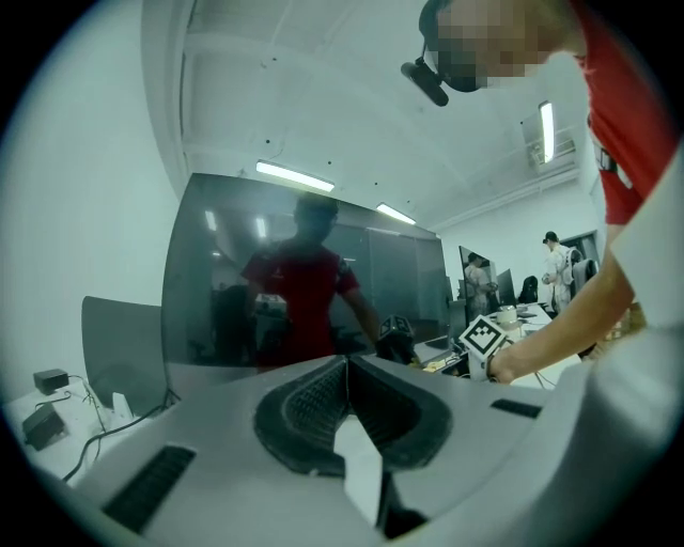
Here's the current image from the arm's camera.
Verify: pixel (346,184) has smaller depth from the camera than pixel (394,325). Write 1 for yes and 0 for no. 0
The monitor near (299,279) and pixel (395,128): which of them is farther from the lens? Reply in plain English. Of the monitor near (299,279) and pixel (395,128), the one with the larger depth is pixel (395,128).
